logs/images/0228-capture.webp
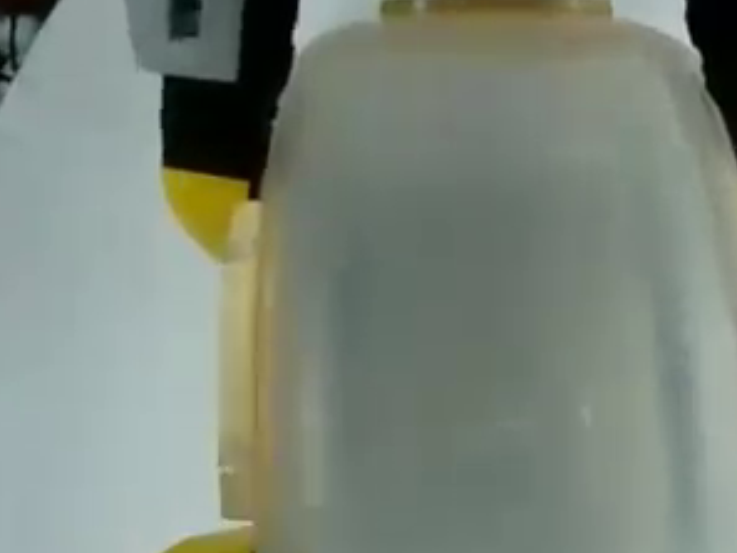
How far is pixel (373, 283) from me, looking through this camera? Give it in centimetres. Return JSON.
{"estimate_cm": 14.2}

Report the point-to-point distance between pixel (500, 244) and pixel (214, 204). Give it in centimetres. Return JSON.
{"estimate_cm": 7.6}

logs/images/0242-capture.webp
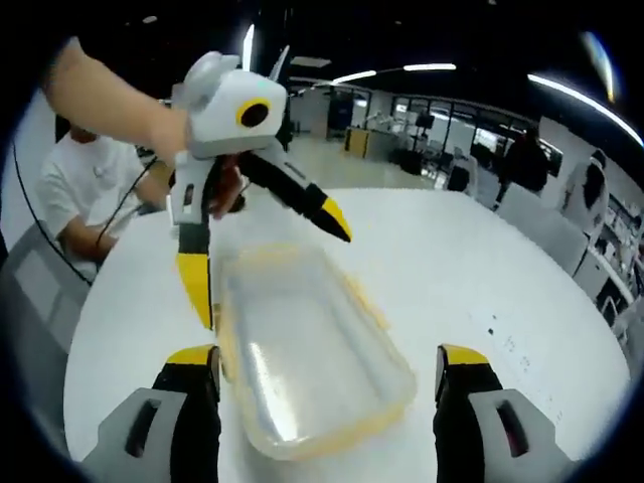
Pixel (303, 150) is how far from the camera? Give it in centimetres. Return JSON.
{"estimate_cm": 429.0}

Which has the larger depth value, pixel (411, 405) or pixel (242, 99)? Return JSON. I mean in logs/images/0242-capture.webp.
{"estimate": "pixel (411, 405)"}

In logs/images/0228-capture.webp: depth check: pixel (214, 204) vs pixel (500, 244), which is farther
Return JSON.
{"estimate": "pixel (500, 244)"}

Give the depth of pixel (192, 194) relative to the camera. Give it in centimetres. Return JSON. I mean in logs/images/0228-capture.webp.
{"estimate_cm": 11.4}

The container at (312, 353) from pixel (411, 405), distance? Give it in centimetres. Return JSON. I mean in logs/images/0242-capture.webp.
{"estimate_cm": 11.3}

